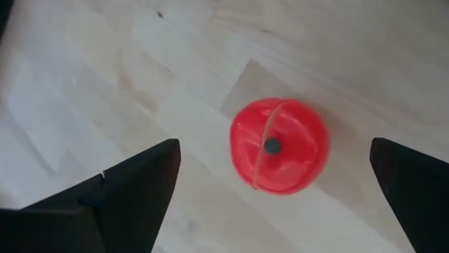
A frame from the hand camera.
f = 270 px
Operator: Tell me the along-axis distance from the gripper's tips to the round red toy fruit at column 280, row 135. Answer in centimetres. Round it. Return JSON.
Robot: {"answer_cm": 3}
